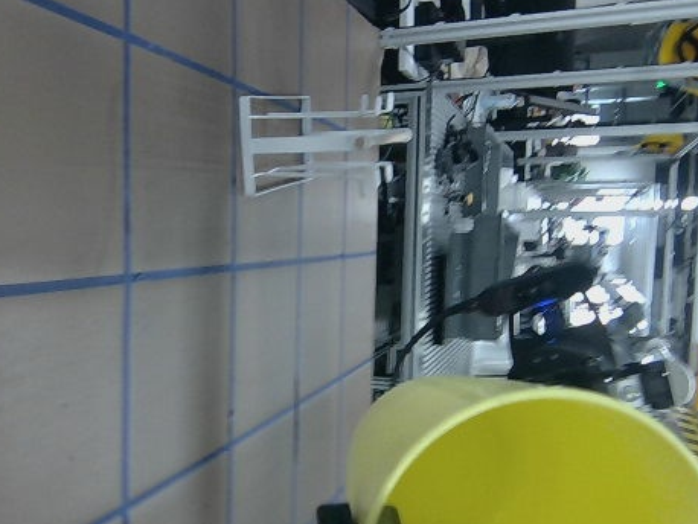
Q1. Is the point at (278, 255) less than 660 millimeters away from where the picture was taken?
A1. no

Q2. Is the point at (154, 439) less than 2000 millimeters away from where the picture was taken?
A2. yes

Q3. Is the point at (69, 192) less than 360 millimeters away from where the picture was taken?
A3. no

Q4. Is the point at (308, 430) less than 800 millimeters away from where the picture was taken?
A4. no

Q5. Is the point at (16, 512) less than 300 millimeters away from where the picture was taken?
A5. no

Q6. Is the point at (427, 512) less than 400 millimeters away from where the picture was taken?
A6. yes

